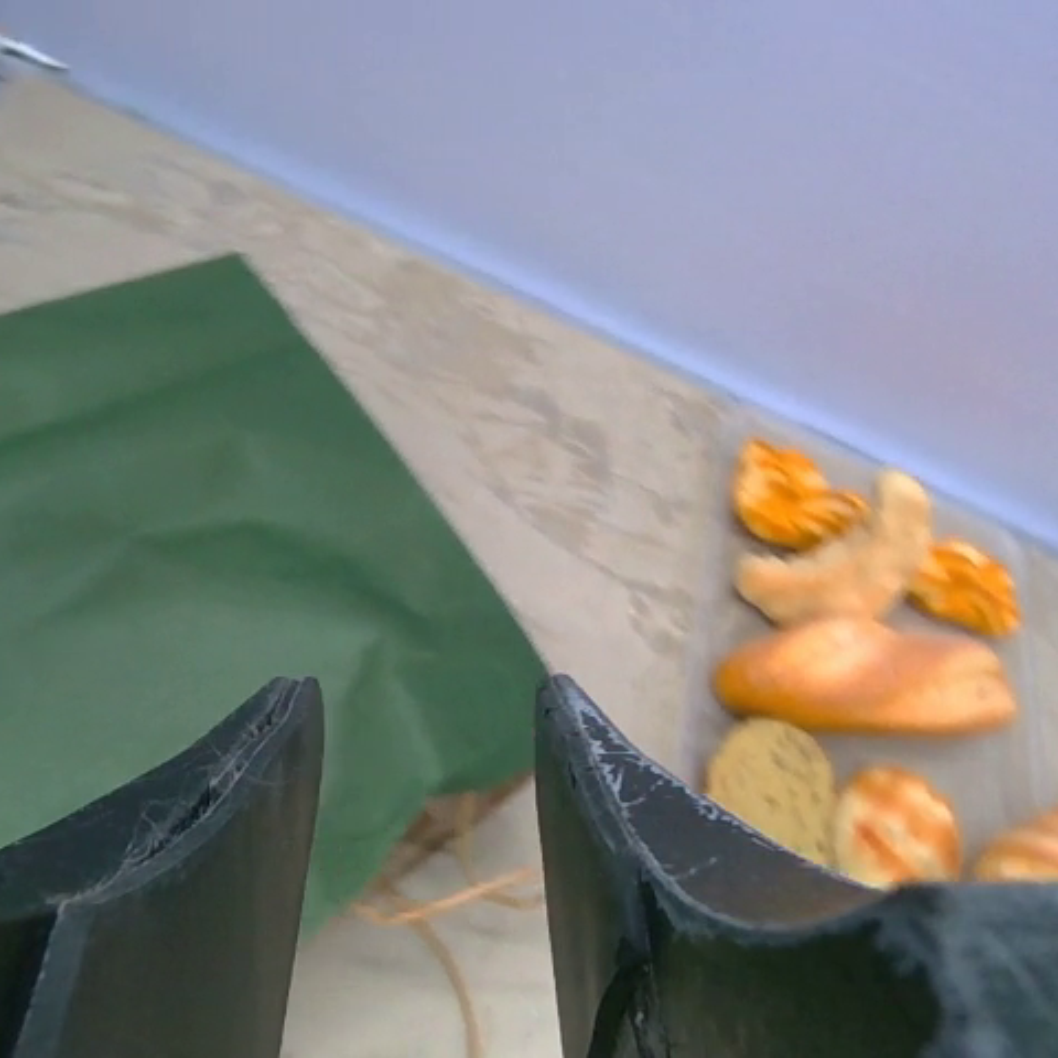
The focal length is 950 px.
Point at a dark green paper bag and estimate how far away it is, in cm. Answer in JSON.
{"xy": [120, 527], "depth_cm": 35.0}
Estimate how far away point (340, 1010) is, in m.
0.396
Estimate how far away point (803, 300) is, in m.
0.624
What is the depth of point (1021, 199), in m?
0.534
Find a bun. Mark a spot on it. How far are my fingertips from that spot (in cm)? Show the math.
Where the fingertips would meet: at (427, 693), depth ≈ 14.8 cm
Bun: at (840, 673), depth ≈ 51.3 cm
Ahead = object depth − fingertip depth = 51.3 − 14.8 = 36.5 cm
Right of the fingertips ≈ 20.6 cm
Down from the fingertips ≈ 4.9 cm
Straight-line distance = √(ahead² + right² + down²) = √(36.5² + 20.6² + 4.9²) = 42.2 cm
